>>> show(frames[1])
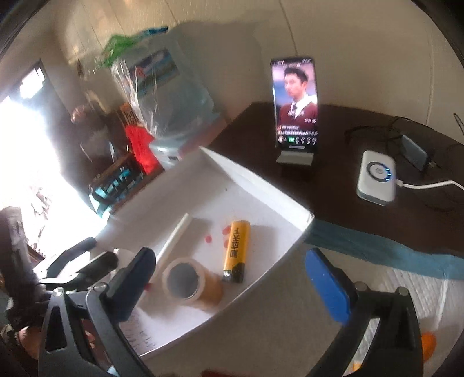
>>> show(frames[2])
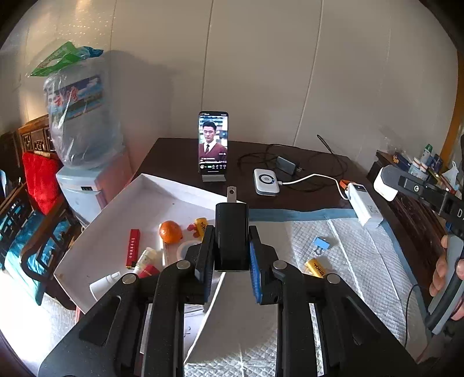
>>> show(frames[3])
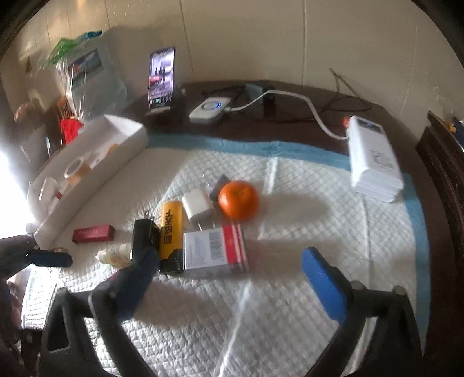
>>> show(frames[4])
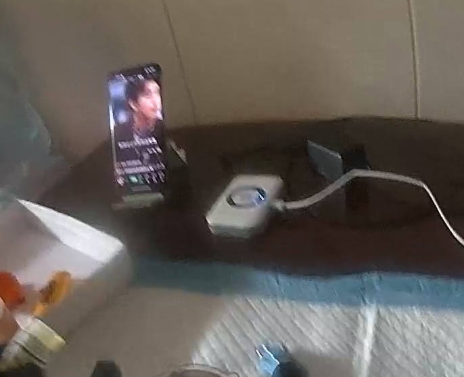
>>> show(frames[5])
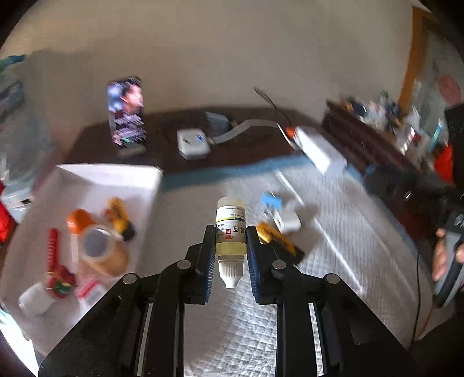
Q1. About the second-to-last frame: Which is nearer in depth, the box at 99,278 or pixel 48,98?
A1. the box at 99,278

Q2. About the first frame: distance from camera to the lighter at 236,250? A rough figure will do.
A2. 0.20 m

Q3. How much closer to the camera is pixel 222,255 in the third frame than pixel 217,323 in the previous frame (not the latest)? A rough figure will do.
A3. 0.19 m

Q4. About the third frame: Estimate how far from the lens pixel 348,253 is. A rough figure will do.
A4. 0.14 m

